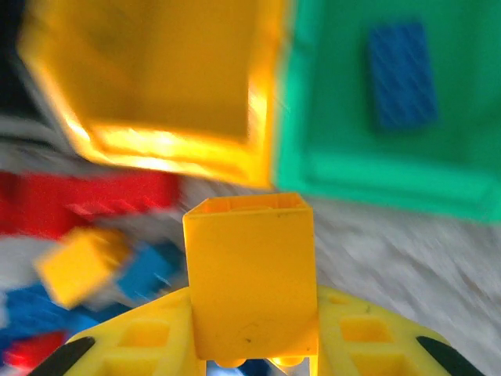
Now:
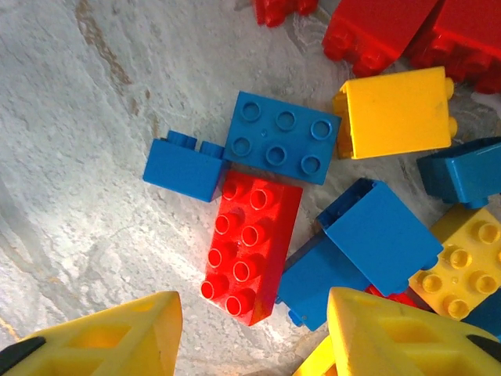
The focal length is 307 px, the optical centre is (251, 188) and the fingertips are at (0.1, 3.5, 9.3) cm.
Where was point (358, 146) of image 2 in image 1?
[60, 293]
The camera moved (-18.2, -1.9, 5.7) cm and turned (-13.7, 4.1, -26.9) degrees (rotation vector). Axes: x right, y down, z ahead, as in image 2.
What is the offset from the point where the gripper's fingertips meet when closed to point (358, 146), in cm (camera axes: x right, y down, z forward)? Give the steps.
In image 1: (60, 293)
Lens distortion: small
Without the rotation = (60, 293) rotated by (13.7, -4.1, 26.9) degrees = (21, 117)
Disparity in x = 21 − 358 = -337 px
Pixels from centre = 21 − 251 = -230 px
Depth = (focal length × move right − pixels from centre × move ahead) ÷ disparity = (307 × (-18.2) − (-230) × 5.7) ÷ (-337) = (-5587.4 − (-1311)) ÷ (-337) = -4276.4 ÷ (-337) = 12.7 cm
Right of the camera = (x − centre x) × depth ÷ focal length = (358 − 251) × 12.7 ÷ 307 = 4.4 cm
Down from the camera = (y − centre y) × depth ÷ focal length = (146 − 188) × 12.7 ÷ 307 = -1.7 cm
Offset = (right, down, depth) − fingertips = (4.4, -1.7, 12.7) − (0.1, 3.5, 9.3) = (4.3, -5.2, 3.4) cm
Between the fingers? no
